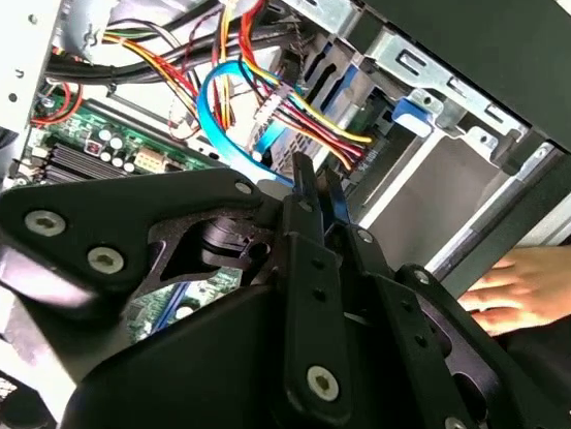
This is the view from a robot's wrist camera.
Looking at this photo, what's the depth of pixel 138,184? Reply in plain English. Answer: The z-distance from the camera to pixel 138,184 is 4 in.
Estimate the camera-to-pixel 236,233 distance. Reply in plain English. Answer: Along the camera's viewing axis, pixel 236,233 is 5 in out.
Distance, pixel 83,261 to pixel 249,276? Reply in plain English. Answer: The segment joining pixel 83,261 and pixel 249,276 has a length of 2 in.
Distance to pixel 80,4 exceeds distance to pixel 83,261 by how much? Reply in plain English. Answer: In this image, pixel 80,4 is behind pixel 83,261 by roughly 6 in.
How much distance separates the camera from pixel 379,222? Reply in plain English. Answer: Pixel 379,222 lies at roughly 12 in from the camera.
